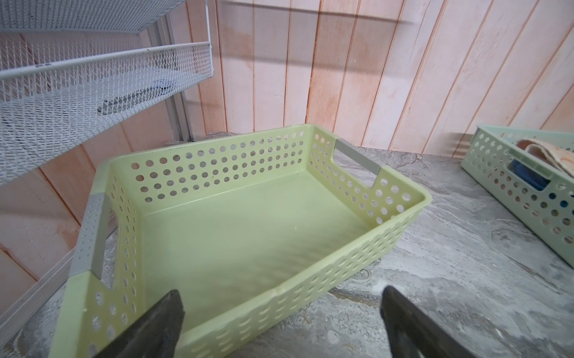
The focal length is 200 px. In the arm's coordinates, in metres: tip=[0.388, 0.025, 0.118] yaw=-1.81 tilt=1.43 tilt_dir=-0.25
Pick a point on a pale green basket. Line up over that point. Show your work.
Pale green basket: at (250, 225)
Where the gripper would land: below the picture
Offset right in the picture ≈ -0.034 m
Offset up in the picture ≈ 0.140 m
Picture right, in the arm's axes = (cos(yaw), sin(yaw)) = (cos(-1.81), sin(-1.81)) = (-0.237, -0.972)
Picture up, in the arm's axes = (-sin(yaw), cos(yaw)) = (0.972, -0.237)
Move = offset right * picture right + offset up * picture up = -0.034 * (-0.237, -0.972) + 0.140 * (0.972, -0.237) = (0.144, 0.000) m
Goal = tip + move = (0.388, 0.025) + (0.144, 0.000) = (0.532, 0.025) m
Distance to move = sqrt(0.144^2 + 0.000^2) = 0.144 m
Lined up before moving (within 0.02 m)? 0.144 >= 0.02, so no
